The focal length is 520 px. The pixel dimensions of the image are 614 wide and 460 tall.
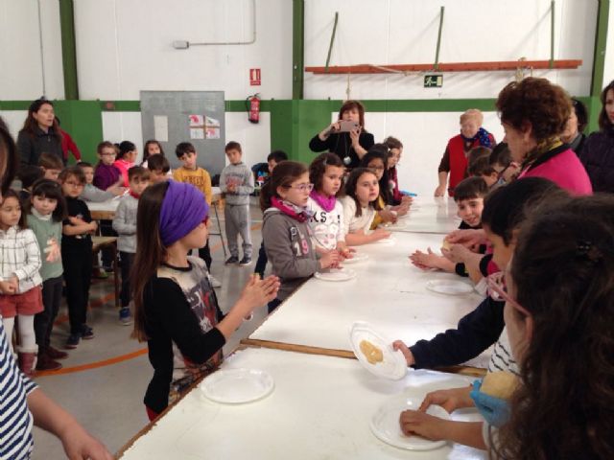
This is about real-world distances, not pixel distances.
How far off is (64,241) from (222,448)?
9.72 feet

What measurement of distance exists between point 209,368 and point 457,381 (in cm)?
84

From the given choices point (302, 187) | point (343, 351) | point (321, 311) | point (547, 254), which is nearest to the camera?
point (547, 254)

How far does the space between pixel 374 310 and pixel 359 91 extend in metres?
7.37

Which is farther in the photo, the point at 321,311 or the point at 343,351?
the point at 321,311

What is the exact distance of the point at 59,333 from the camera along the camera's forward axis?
393 cm

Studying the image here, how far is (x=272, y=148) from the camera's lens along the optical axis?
9430mm

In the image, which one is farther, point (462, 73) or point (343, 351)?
point (462, 73)

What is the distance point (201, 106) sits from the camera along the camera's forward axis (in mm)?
9664

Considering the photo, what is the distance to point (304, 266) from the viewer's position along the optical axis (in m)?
2.53

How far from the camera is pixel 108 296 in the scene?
481cm

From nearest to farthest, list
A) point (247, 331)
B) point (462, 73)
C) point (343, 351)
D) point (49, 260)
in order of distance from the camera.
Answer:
1. point (343, 351)
2. point (49, 260)
3. point (247, 331)
4. point (462, 73)

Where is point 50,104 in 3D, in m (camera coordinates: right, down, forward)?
(-2.60, -1.27, 5.26)

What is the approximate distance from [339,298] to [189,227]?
2.57 feet

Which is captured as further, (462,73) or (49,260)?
(462,73)

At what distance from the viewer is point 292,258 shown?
2596mm

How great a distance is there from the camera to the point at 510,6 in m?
7.96

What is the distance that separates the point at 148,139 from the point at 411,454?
381 inches

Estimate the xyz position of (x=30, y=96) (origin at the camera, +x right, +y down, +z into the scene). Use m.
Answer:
(-5.43, -2.62, 10.19)

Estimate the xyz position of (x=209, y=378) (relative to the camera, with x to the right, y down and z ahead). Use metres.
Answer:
(-0.27, 0.41, 1.45)

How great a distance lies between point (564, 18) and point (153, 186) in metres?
8.12

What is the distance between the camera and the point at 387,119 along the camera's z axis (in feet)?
29.0

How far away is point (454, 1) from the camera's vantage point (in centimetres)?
817
